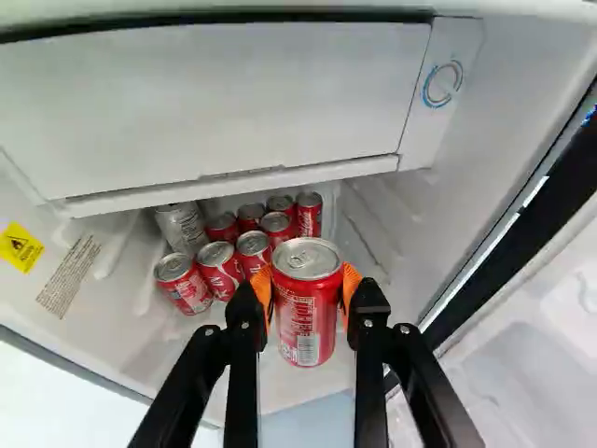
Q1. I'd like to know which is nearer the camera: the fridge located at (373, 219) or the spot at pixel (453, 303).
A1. The spot at pixel (453, 303).

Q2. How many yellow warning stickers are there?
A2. One

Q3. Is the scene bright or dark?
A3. The scene is brightly lit.

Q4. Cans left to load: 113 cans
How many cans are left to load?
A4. There are 113 cans left to load.

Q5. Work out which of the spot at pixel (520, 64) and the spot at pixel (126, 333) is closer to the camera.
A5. The spot at pixel (520, 64).

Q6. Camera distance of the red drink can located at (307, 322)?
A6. 6.7 in.

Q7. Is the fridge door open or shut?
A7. It is open.

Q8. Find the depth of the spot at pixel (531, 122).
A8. 6.4 in.

